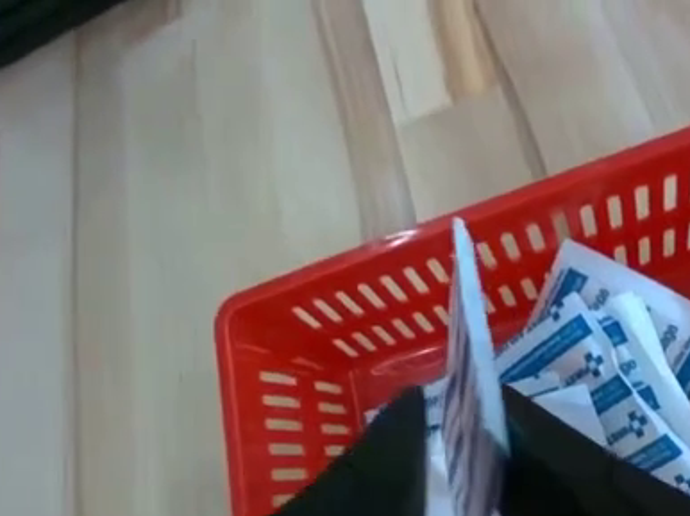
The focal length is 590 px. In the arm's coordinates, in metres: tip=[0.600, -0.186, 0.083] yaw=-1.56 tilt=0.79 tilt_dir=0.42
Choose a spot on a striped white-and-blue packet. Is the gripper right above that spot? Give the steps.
Striped white-and-blue packet: pixel (562, 347)
Going straight down, the gripper lands at: (542, 460)
Offset right in the picture ≈ 0.013 m
Offset up in the picture ≈ 0.024 m
Picture right, in the arm's axes = (cos(yaw), sin(yaw)) = (cos(-1.56), sin(-1.56)) = (0.011, -1.000)
Picture up, in the arm's axes = (-sin(yaw), cos(yaw)) = (1.000, 0.011)
Move = offset right × picture right + offset up × picture up = 0.013 × (0.011, -1.000) + 0.024 × (1.000, 0.011) = (0.024, -0.013) m
New position = tip + move = (0.600, -0.186) + (0.024, -0.013) = (0.624, -0.199) m
Length of the move = √(0.024² + (-0.013)²) = 0.027 m
Lined up (within 0.02 m)? 0.027 ≥ 0.02, so no
